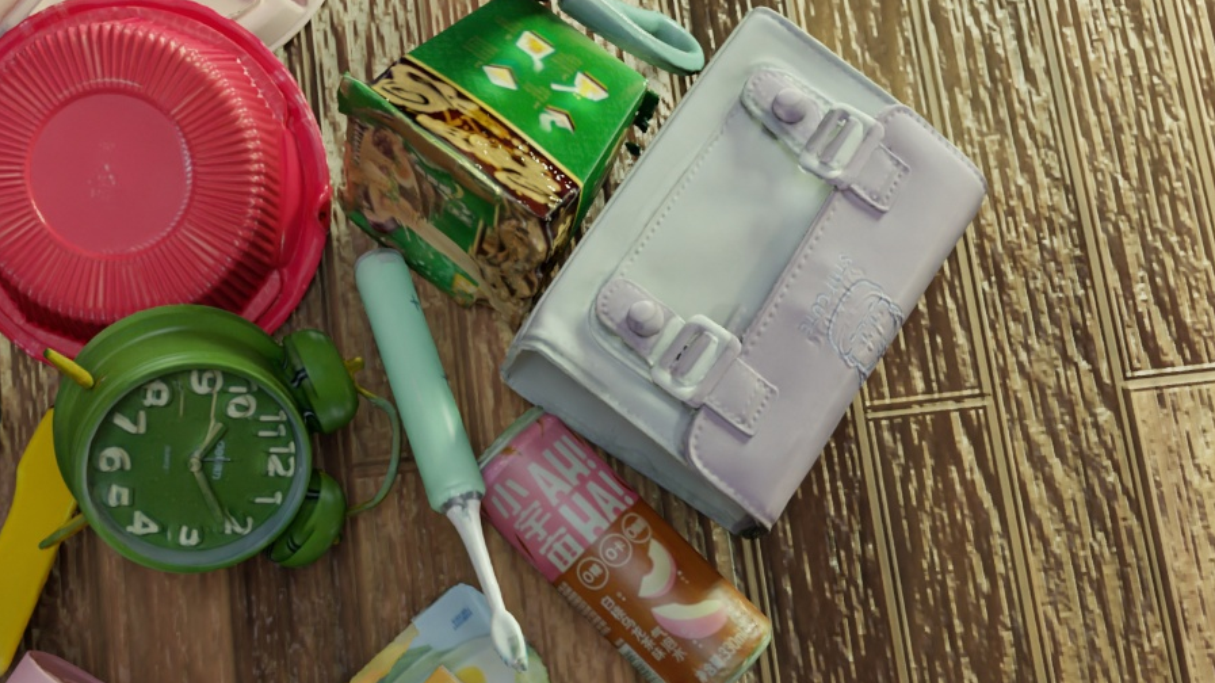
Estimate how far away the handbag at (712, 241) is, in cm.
56.7
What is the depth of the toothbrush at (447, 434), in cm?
55.1
